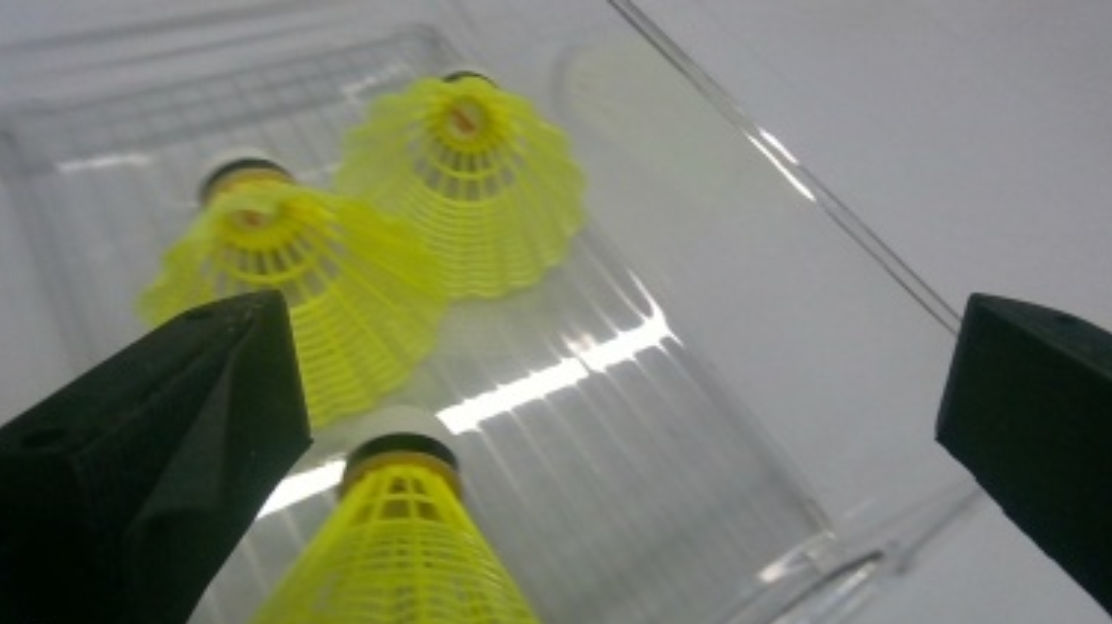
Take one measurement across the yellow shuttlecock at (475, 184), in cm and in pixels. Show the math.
Physical size ≈ 7.4 cm
Endpoints: (384, 98), (558, 262)
Size in the image = √((558 - 384)² + (262 - 98)²) = 239 px
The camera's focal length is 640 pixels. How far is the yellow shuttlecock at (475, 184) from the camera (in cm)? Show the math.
Depth = focal length × physical size / size in the image = 640 × 7.4 / 239 = 19.8 cm
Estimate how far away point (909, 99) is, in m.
0.299
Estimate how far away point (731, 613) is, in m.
0.163
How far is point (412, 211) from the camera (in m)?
0.202
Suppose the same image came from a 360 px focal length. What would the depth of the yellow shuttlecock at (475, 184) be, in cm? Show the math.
Depth = focal length × physical size / size in the image = 360 × 7.4 / 239 = 11.1 cm
